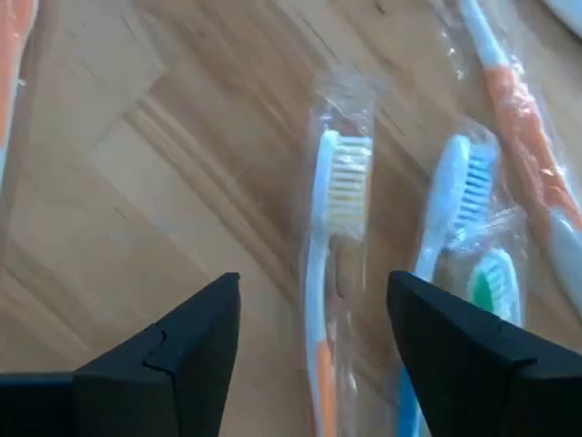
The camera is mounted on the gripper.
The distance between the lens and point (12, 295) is 0.122 metres.
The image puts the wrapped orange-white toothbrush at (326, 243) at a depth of 0.122 metres.
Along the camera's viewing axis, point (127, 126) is 0.120 metres out.
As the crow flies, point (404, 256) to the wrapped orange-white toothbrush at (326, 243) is 0.028 metres.
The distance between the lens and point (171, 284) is 0.126 metres.
